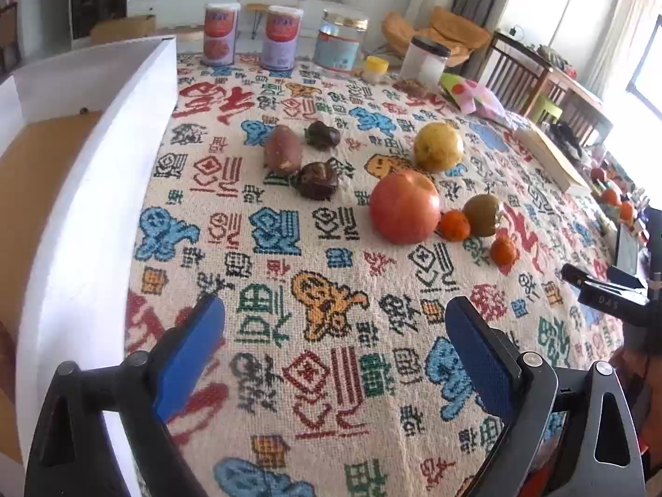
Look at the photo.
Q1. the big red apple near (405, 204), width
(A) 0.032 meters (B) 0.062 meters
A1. B

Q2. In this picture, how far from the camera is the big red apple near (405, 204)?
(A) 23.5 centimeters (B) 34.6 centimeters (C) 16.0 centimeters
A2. A

